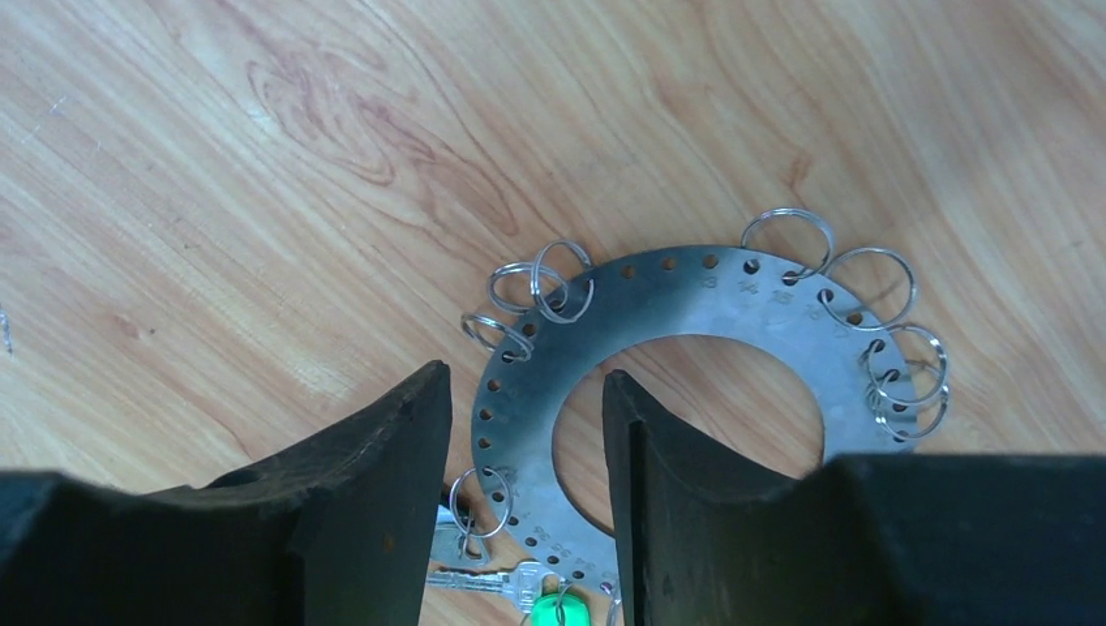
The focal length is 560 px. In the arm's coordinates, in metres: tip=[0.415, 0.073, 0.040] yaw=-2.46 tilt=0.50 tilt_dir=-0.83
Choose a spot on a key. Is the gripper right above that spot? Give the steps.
Key: at (513, 583)
Going straight down, the gripper lands at: (531, 341)
Gap right in the image ~ -0.011 m
Gap up in the image ~ -0.103 m
Image right, in the arm's axes = (cos(yaw), sin(yaw)) = (cos(-2.46), sin(-2.46)) = (-0.777, -0.630)
Image up, in the arm's axes = (-sin(yaw), cos(yaw)) = (0.630, -0.777)
Move = gap right * image right + gap up * image up = -0.011 * (-0.777, -0.630) + (-0.103) * (0.630, -0.777) = (-0.056, 0.087) m
Goal = tip + move = (0.415, 0.073) + (-0.056, 0.087) = (0.359, 0.160) m
Length of the move = sqrt((-0.056)**2 + 0.087**2) = 0.103 m
Lined up (within 0.02 m)? 0.103 >= 0.02, so no
